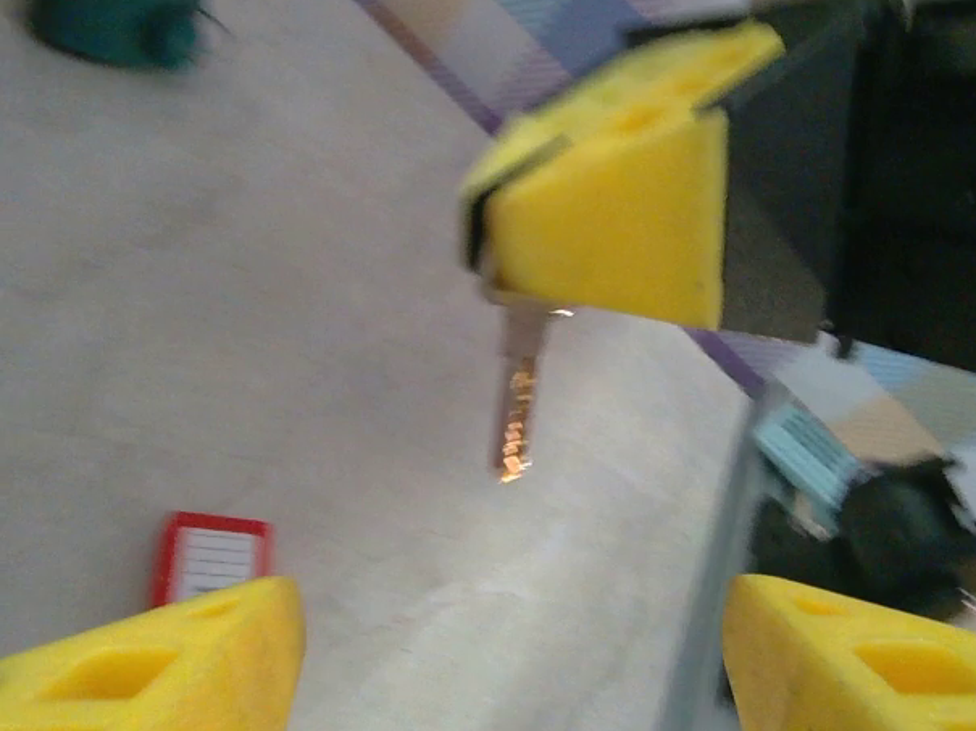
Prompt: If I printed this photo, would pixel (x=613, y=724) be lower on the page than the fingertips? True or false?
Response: True

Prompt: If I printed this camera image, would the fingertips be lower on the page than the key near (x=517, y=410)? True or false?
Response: True

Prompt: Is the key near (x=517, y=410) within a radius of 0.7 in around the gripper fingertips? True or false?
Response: False

